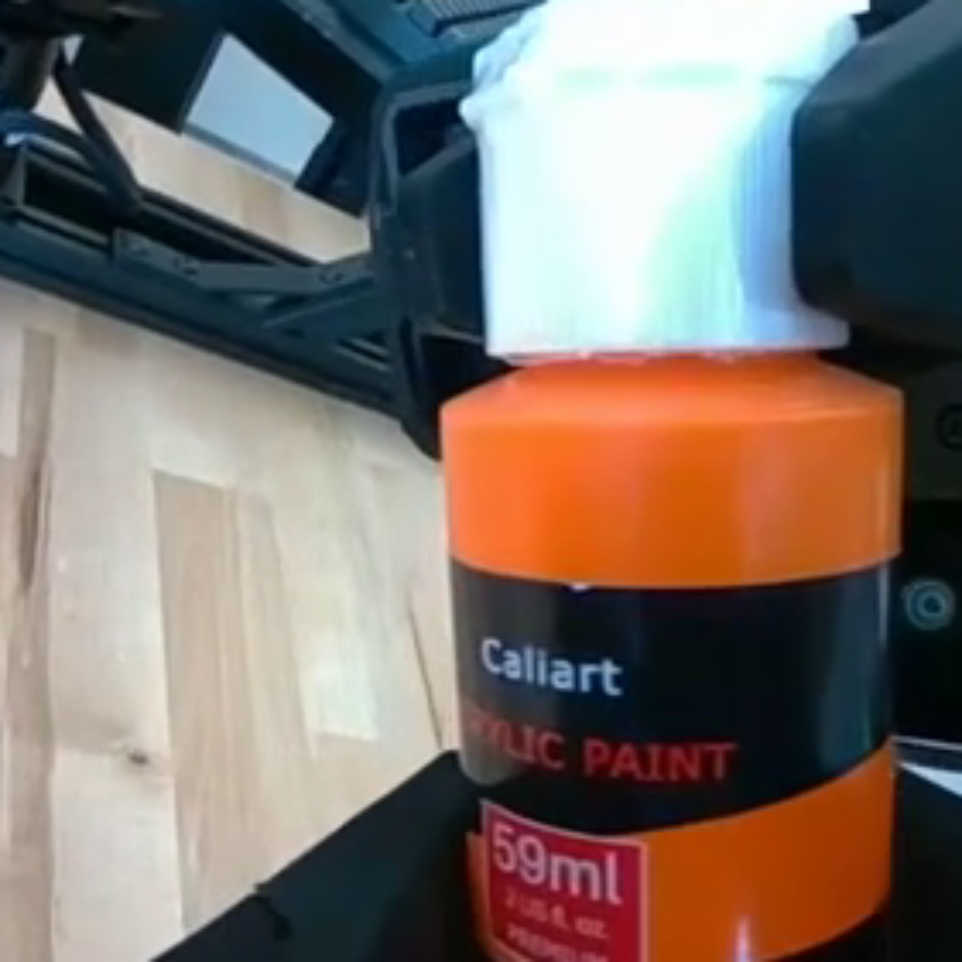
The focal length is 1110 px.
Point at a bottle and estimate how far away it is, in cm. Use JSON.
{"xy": [672, 463], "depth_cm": 7.4}
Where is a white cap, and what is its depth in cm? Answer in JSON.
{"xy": [648, 80], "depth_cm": 7.4}
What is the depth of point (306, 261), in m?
0.52
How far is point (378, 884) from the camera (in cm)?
7.7
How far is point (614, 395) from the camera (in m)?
0.08
